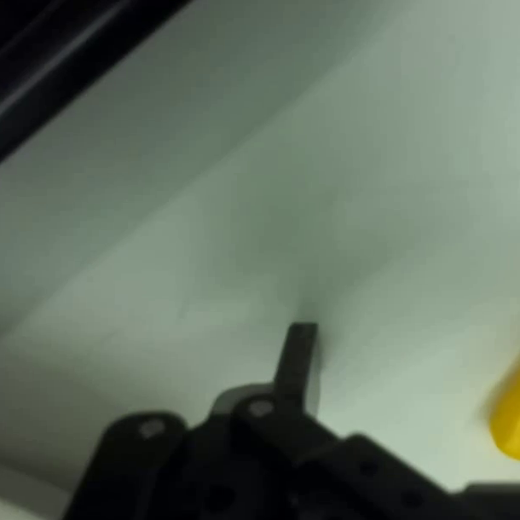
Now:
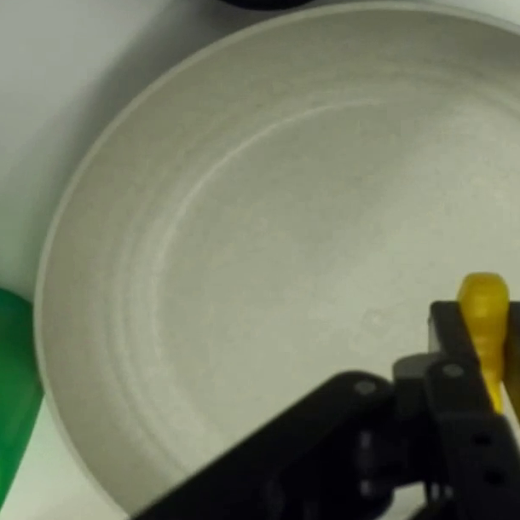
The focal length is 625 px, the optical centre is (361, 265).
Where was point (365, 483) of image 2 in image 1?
on the gripper
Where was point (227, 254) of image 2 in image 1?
out of view
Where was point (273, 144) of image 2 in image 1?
out of view
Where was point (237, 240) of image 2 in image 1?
out of view
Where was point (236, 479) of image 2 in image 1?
on the gripper
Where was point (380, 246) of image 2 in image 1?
out of view
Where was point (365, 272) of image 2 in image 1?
out of view
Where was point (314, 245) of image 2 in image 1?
out of view
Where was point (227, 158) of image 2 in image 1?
out of view
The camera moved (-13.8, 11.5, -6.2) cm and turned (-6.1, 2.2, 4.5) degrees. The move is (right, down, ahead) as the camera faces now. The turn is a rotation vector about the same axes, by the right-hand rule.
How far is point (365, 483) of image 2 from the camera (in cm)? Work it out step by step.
Same point in image 1: it moves with the camera, so can't triangulate
Depth by eye ≈ 12.2 cm
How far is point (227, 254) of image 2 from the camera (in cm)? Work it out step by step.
Same point in image 1: out of view, so can't triangulate
Depth by eye ≈ 24.5 cm
